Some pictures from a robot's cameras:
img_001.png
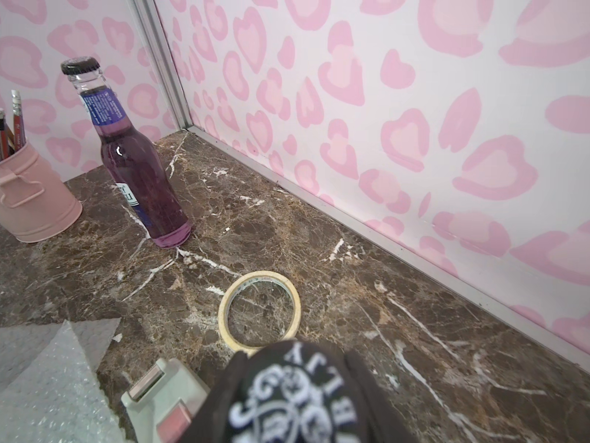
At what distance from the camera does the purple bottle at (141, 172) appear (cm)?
27.1 centimetres.
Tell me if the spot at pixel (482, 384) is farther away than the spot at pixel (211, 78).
No.
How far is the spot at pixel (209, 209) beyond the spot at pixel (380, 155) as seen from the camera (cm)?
9.0 centimetres.
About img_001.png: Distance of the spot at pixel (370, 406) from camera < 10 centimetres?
Yes.
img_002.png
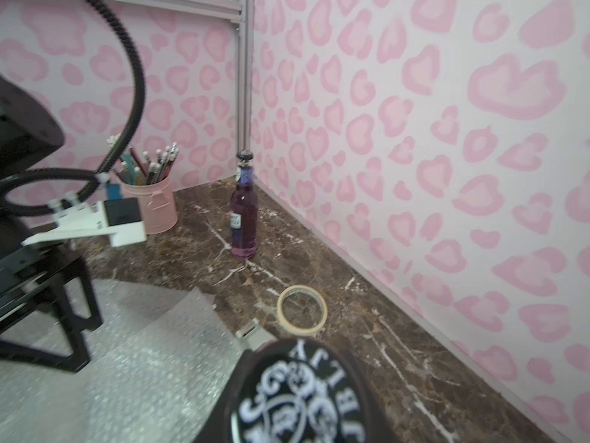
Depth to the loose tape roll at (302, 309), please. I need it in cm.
45.7 centimetres.
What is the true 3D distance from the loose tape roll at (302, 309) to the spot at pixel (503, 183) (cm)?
36.1 centimetres.
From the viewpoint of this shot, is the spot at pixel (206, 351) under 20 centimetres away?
No.
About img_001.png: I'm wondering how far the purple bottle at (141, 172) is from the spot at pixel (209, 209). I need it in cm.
13.8 centimetres.
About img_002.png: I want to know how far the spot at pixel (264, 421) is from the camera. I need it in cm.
6.2 centimetres.
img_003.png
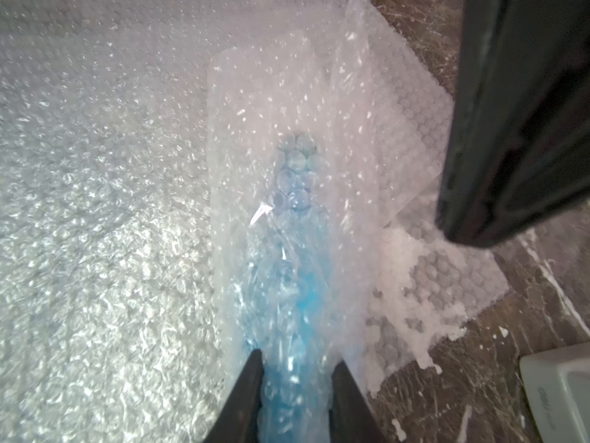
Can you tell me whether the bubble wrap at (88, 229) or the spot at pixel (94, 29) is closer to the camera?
The bubble wrap at (88, 229).
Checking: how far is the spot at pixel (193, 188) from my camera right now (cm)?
17.1 centimetres.
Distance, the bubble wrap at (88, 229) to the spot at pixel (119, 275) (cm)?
3.4 centimetres.
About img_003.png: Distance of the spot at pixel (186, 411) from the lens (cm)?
13.1 centimetres.
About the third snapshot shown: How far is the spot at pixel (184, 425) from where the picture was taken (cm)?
12.9 centimetres.
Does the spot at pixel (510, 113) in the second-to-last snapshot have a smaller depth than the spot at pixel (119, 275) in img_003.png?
No.
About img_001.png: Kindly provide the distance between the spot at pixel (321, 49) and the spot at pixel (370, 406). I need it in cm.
32.9 centimetres.
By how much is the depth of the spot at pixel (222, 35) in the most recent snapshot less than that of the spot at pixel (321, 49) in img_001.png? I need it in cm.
7.2 centimetres.
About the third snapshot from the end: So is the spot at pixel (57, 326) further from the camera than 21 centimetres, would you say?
Yes.
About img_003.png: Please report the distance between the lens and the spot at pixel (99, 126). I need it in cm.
17.3 centimetres.
